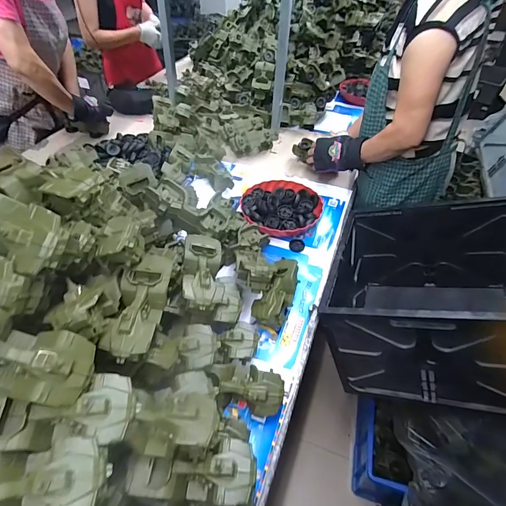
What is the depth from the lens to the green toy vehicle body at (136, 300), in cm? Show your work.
Opposite edges: (155, 253), (117, 362)
Actual size across the view: about 18.6 cm
Size in pixels = sqrt((155 - 117)^2 + (362 - 253)^2) = 115 px
Focal length: about 340 px
Distance from the camera = focal length * actual size / size in pixels = 340 * 18.6 / 115 = 55.0 cm
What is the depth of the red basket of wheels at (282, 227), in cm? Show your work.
Opposite edges: (239, 205), (323, 205)
Actual size across the view: about 25.4 cm
Size in pixels = 323 - 239 = 84 px
Distance from the camera = focal length * actual size / size in pixels = 340 * 25.4 / 84 = 102.8 cm
